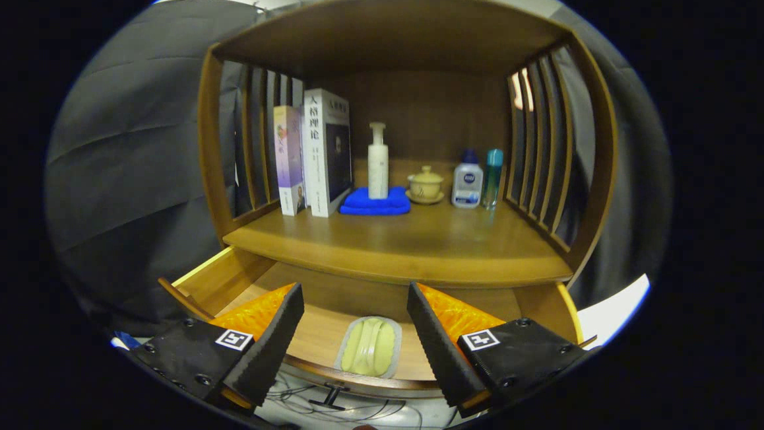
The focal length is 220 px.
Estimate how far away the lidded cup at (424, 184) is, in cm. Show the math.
Actual span: about 7.3 cm
Edge pixels: (409, 184), (443, 184)
Span in pixels = 443 - 409 = 34 px
Distance = focal length * actual span / span in pixels = 220 * 7.3 / 34 = 47.2 cm
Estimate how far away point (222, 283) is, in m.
0.276
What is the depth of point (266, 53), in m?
0.289
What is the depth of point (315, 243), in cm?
30.9
